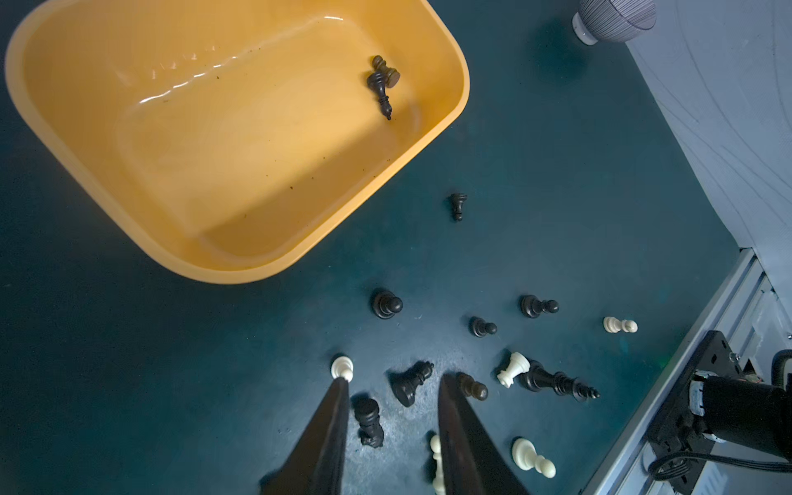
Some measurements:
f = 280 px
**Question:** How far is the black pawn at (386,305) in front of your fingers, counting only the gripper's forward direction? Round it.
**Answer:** The fingertips would draw even with the black pawn at (386,305) after a forward move of 4 inches.

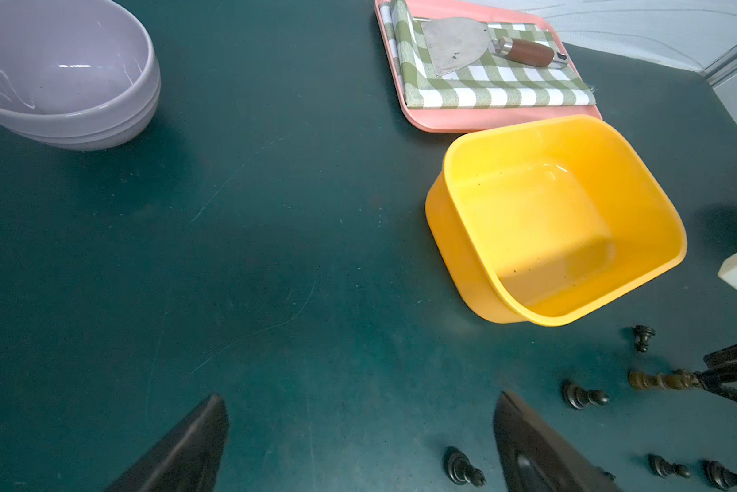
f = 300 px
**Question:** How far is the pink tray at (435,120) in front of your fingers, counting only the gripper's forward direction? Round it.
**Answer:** The fingertips would draw even with the pink tray after a forward move of 12 inches.

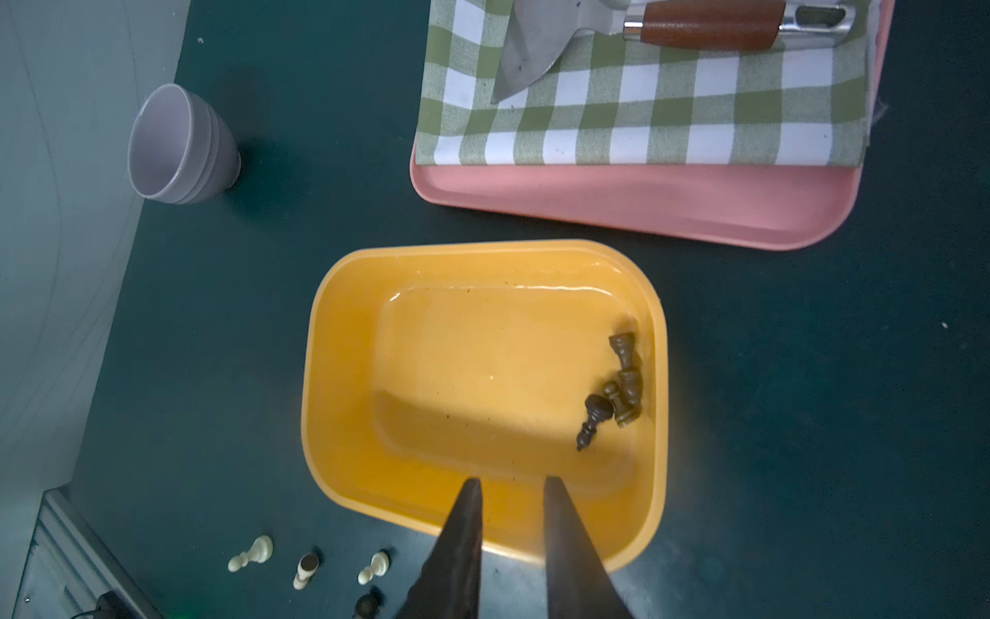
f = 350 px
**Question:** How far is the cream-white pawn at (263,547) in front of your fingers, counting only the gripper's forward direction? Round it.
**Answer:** The fingertips would draw even with the cream-white pawn at (263,547) after a forward move of 6 inches.

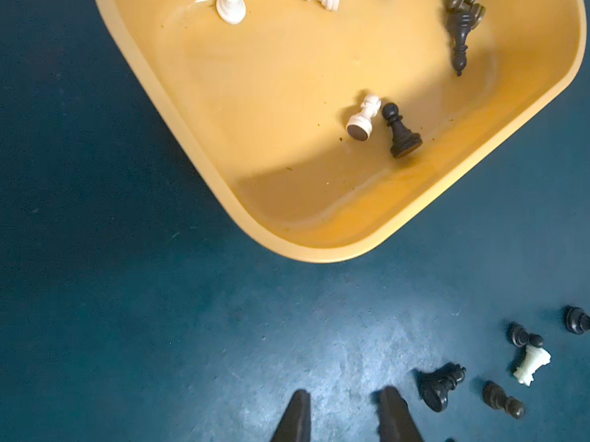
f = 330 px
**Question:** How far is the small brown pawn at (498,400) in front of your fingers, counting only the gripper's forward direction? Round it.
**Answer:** The fingertips would draw even with the small brown pawn at (498,400) after a forward move of 4 inches.

